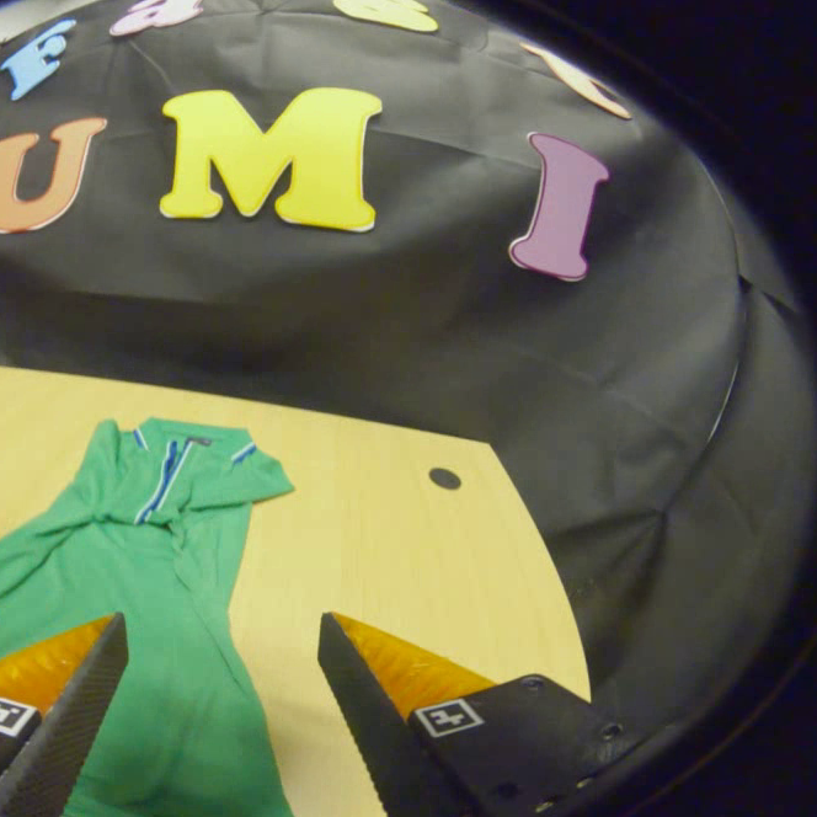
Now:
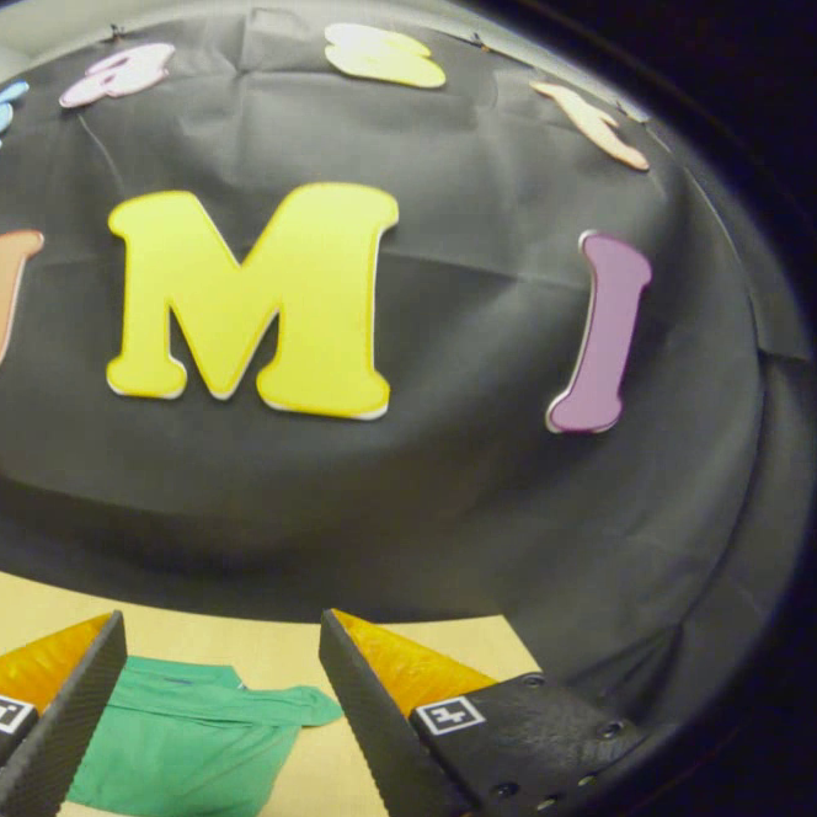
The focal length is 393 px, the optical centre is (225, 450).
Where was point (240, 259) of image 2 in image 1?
[264, 130]
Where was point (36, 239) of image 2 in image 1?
[100, 122]
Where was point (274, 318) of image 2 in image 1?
[288, 166]
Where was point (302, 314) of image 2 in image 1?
[309, 164]
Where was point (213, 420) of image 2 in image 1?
[241, 231]
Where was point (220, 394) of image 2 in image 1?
[248, 213]
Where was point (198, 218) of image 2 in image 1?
[233, 105]
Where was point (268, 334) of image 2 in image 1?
[284, 176]
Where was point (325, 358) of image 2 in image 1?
[326, 192]
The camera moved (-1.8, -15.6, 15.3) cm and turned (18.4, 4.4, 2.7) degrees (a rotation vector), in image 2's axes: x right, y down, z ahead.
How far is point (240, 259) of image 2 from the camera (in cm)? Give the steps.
Match in image 1: (264, 130)
Lens distortion: too large to triangulate
Estimated depth: about 40.3 cm
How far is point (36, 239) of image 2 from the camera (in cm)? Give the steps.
Match in image 1: (100, 122)
Lens distortion: too large to triangulate
Estimated depth: about 45.1 cm
